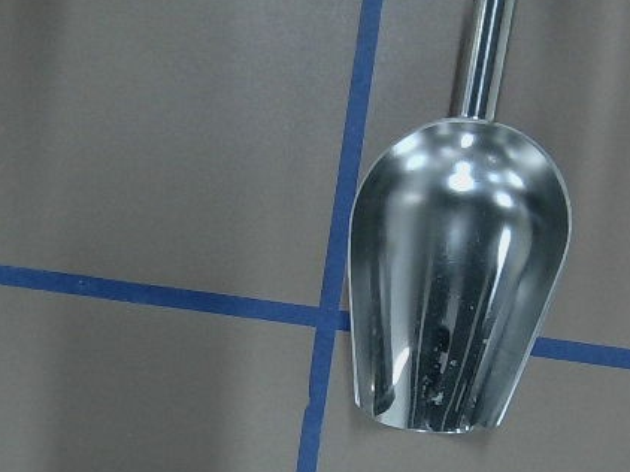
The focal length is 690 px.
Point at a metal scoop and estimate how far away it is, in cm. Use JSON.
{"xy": [460, 221], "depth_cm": 30.0}
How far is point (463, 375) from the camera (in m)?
0.316
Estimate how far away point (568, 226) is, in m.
0.300
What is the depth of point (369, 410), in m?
0.327
